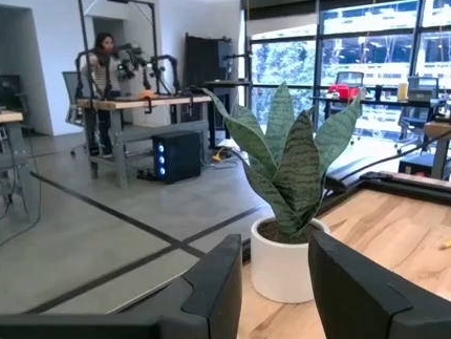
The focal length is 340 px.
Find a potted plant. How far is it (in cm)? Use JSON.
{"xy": [292, 154], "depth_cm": 32.3}
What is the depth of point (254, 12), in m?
4.976
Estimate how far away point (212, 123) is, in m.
4.400
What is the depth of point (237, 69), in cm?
486.9
